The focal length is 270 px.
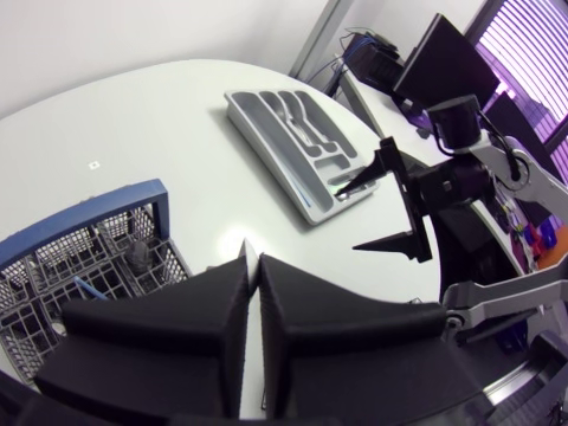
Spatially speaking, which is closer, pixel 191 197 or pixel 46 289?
pixel 46 289

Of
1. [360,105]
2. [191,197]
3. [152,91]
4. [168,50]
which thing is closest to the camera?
[191,197]

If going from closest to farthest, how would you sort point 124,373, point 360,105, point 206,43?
point 124,373, point 206,43, point 360,105

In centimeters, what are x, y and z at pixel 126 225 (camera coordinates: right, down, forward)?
(-16.9, 1.6, 25.3)

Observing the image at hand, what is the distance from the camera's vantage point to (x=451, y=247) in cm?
203.1

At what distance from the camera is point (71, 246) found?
212 mm

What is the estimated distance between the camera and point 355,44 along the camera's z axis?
3.808 ft

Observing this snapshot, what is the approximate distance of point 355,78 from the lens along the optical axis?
121.1cm

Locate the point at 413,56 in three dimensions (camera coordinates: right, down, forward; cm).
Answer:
(58.7, -65.9, 92.3)

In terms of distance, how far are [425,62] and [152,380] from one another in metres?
1.313

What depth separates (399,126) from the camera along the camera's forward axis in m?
1.101

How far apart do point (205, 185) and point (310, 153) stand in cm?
27.6

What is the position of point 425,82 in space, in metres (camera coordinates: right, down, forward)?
(0.683, -0.589, 1.024)

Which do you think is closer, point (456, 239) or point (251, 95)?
point (251, 95)

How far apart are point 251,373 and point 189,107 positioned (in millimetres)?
561

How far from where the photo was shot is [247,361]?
33.9 centimetres

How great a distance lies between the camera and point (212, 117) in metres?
0.579

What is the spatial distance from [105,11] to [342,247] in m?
0.738

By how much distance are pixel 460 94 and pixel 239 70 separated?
115.0 cm

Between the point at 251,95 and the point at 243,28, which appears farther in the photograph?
the point at 243,28

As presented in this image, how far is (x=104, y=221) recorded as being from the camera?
23.8 cm

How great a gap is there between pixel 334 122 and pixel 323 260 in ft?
1.321

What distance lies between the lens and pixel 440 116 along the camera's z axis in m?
0.259
